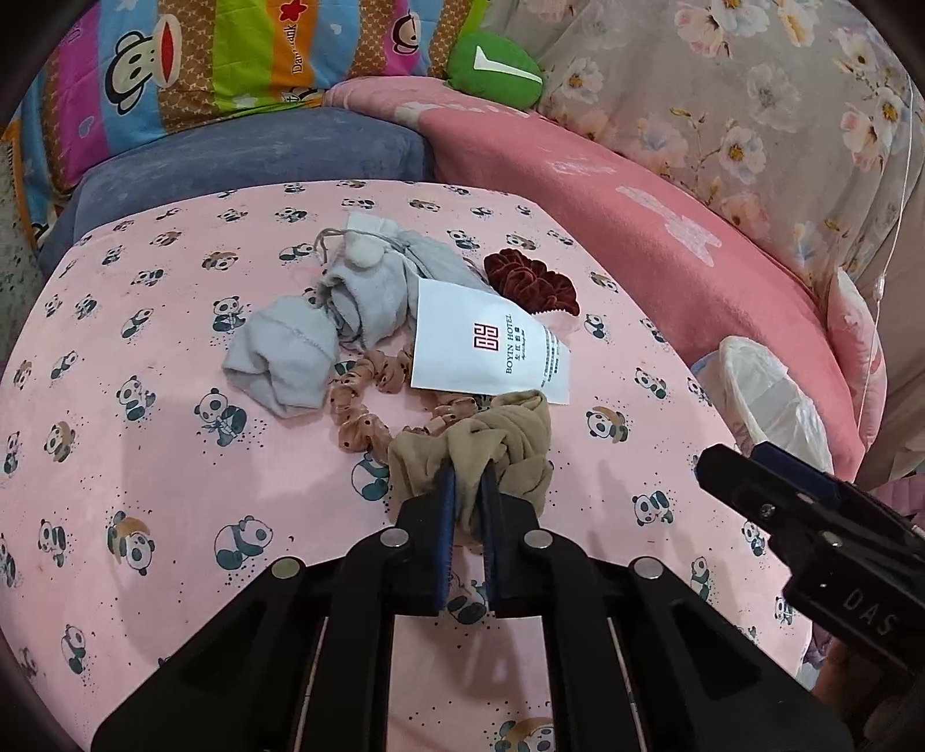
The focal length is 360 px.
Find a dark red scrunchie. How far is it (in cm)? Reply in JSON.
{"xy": [531, 280], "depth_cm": 26.0}
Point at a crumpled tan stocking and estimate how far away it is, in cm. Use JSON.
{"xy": [496, 443], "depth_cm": 13.9}
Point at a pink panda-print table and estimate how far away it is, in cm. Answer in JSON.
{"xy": [173, 461], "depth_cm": 13.3}
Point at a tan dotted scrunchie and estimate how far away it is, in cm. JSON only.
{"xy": [370, 406], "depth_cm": 19.0}
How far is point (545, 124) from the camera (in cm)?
80.2
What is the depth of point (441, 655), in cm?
12.0
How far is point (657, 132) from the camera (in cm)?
78.5
